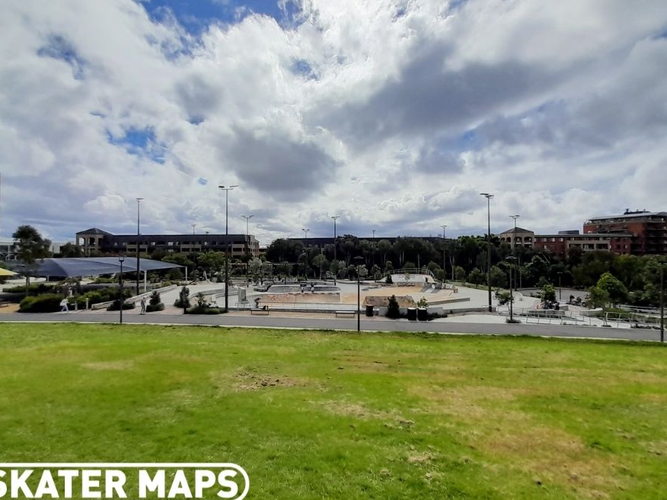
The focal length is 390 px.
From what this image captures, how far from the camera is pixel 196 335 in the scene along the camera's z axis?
2517 centimetres

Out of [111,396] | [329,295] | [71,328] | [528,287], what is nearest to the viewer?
[111,396]

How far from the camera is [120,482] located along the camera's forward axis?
25.1 feet

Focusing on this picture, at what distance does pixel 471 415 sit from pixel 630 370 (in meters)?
11.7

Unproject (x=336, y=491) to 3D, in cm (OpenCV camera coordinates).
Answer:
(6, 461, 743)

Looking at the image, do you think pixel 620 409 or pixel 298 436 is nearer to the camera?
pixel 298 436

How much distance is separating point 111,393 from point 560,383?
649 inches

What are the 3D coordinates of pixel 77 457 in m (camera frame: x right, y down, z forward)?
(-5.48, 4.45, 8.42)

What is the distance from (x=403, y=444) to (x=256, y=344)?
14.3 m

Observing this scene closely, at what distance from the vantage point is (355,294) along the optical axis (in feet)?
178

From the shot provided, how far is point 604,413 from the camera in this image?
12.2 metres

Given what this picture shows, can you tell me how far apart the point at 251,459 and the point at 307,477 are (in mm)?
1393

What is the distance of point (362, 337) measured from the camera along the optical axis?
82.6ft

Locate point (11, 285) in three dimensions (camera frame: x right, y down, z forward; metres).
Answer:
(-53.46, 5.93, 65.06)

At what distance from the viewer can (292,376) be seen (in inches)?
609

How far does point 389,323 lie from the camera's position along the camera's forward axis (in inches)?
1227

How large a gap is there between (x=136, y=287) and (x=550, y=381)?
49.4m

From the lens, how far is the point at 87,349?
1958 cm

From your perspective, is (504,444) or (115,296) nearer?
(504,444)

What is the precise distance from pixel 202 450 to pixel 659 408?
14.3 m

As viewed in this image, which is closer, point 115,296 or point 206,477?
point 206,477

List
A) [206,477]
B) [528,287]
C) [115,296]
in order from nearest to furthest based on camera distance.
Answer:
[206,477]
[115,296]
[528,287]

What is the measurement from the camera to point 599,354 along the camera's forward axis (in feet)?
70.8
